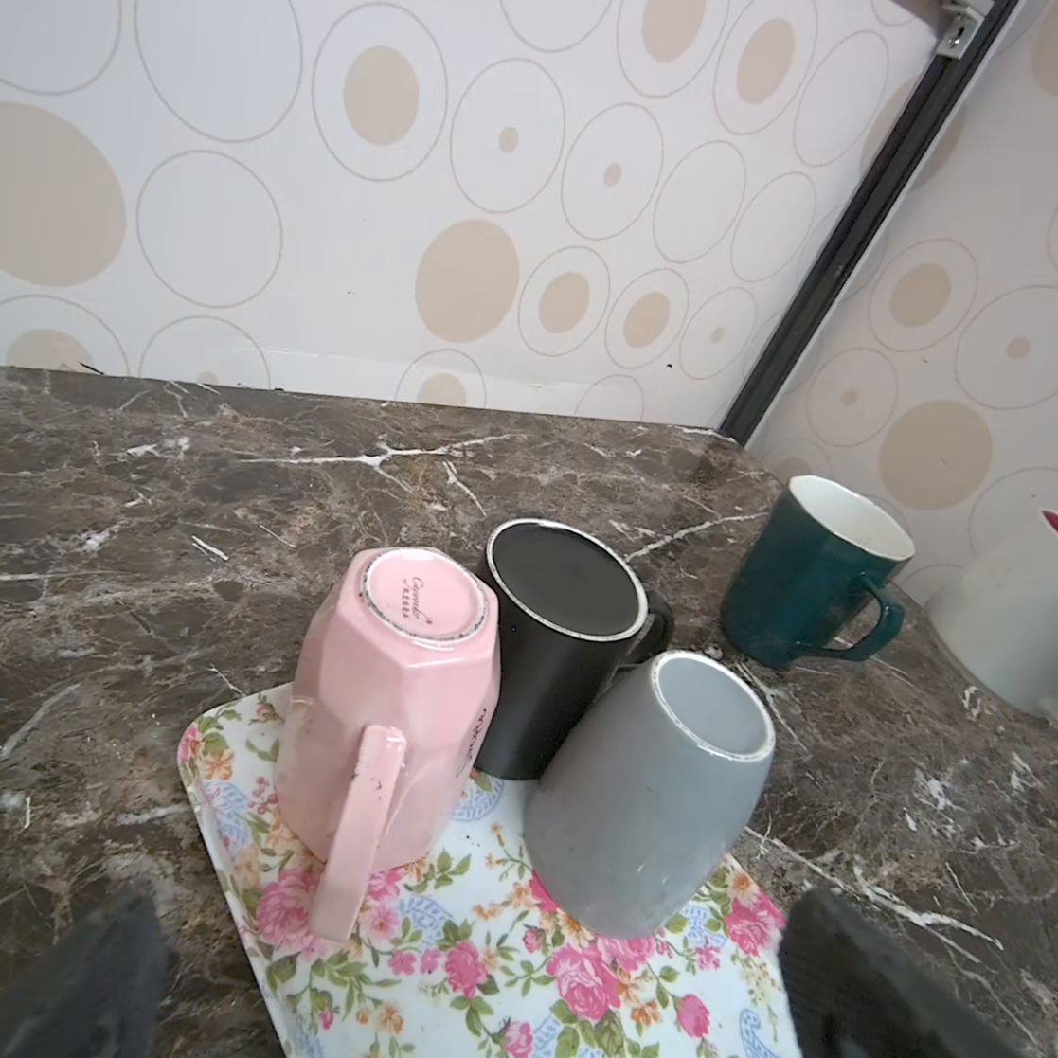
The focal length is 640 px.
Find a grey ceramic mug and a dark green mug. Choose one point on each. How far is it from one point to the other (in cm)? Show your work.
Grey ceramic mug: pixel (643, 798), depth: about 24.2 cm
Dark green mug: pixel (827, 554), depth: about 39.5 cm
Gap across the image: about 18.0 cm
Depth gap = 39.5 - 24.2 = 15.3 cm
Distance = sqrt(gap across the image^2 + depth gap^2) = sqrt(18.0^2 + 15.3^2) = 23.6 cm
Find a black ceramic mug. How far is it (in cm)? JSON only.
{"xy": [574, 598], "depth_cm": 28.4}
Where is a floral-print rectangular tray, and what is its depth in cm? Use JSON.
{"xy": [479, 1020], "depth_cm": 23.9}
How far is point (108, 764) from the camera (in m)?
0.269
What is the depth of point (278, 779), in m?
0.269
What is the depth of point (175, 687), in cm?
30.5
